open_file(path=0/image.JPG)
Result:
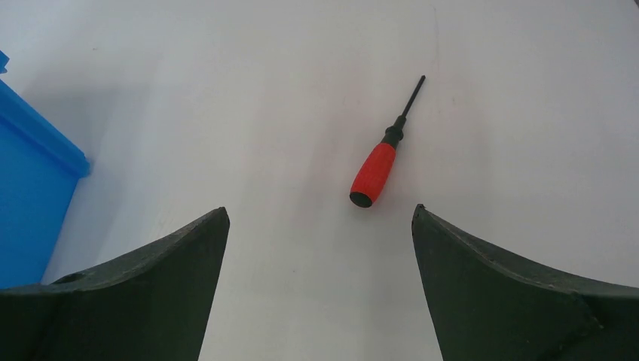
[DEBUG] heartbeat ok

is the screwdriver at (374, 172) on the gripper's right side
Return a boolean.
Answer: True
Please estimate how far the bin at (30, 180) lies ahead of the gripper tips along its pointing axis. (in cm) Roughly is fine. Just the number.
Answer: 8
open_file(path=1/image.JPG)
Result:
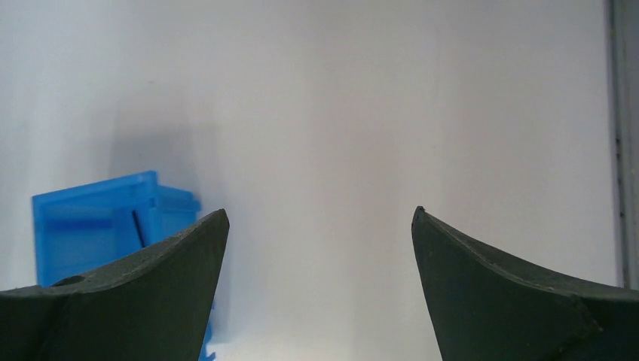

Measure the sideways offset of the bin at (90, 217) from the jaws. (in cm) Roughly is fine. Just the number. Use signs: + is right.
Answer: -31
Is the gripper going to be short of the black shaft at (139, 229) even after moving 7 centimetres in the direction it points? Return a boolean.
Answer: True
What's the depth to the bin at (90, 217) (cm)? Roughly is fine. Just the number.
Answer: 44
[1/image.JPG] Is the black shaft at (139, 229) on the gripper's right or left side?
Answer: left
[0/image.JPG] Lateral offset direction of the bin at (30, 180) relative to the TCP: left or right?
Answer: left
